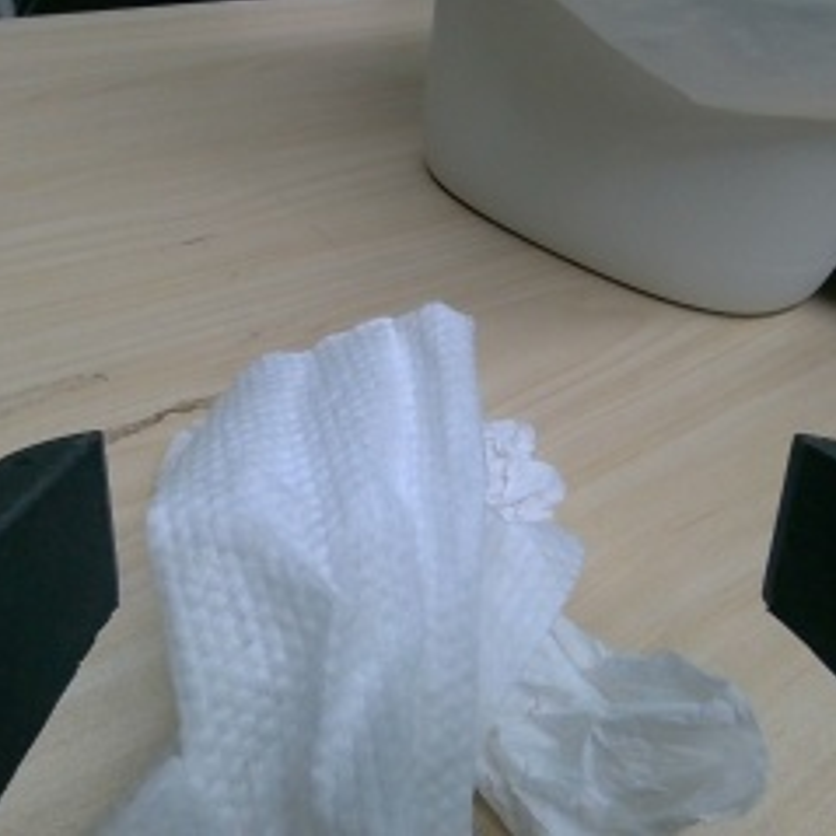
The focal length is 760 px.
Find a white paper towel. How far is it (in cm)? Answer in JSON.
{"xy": [365, 561], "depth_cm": 13.0}
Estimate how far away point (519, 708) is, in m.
0.14
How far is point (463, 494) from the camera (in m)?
0.15
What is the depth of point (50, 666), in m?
0.08
